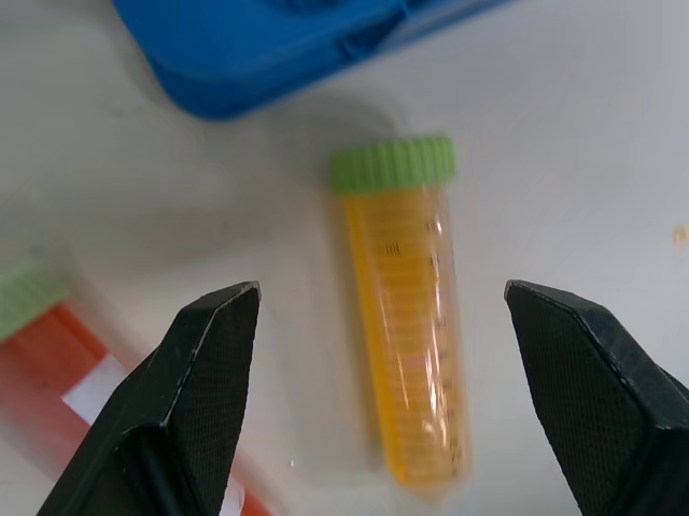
What distance separates the yellow tube at (x=404, y=324) from the camera? Tell me briefly.

The camera is 0.135 meters from the yellow tube at (x=404, y=324).

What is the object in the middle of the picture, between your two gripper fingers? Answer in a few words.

A capped yellow-orange tube

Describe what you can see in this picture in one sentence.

Two black gripper fingers are on either side of a yellow-orange tube with a green cap on a white surface, with a red tube at the lower left and part of a blue object at the top.

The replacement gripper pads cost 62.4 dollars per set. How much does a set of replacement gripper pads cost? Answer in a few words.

62.4 dollars

Camera distance of the spot at (x=180, y=500)? Tell me briefly.

Maybe 0.062 meters.

between the spot at (x=326, y=79) and the spot at (x=587, y=349) which is further from camera
Tell me briefly.

The spot at (x=326, y=79).

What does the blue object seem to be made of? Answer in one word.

Plastic

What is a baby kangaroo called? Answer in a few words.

A joey

